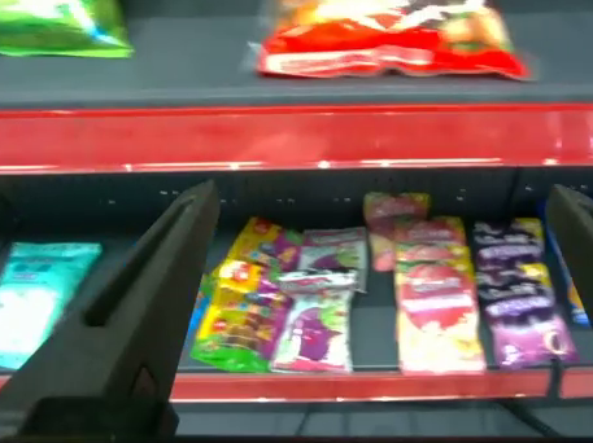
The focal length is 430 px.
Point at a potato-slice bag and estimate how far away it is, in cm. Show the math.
Pixel: (387, 30)
Endpoints: (274, 25), (507, 28)
Span in pixels = sqrt((507 - 274)^2 + (28 - 25)^2) = 233 px
Real span: about 15.4 cm
Depth = focal length * real span / span in pixels = 430 * 15.4 / 233 = 28.4 cm
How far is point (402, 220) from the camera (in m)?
0.723
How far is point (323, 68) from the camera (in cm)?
28.0
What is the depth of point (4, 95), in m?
0.276
